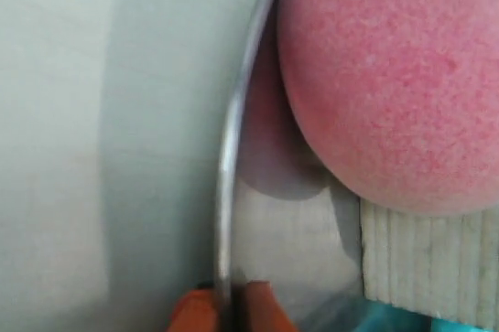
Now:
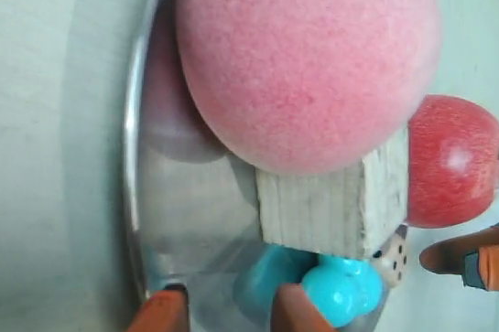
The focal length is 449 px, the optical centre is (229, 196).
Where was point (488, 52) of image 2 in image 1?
out of view
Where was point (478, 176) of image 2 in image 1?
out of view
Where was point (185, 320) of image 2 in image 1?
on the gripper
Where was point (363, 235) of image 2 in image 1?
moved
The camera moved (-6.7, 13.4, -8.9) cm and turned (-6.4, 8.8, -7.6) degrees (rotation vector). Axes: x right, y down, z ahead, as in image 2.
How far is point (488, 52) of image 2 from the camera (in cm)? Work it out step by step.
Match in image 1: out of view, so can't triangulate
Depth by eye ≈ 55.9 cm
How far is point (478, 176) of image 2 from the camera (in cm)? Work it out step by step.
Match in image 1: out of view, so can't triangulate
Depth by eye ≈ 23.9 cm
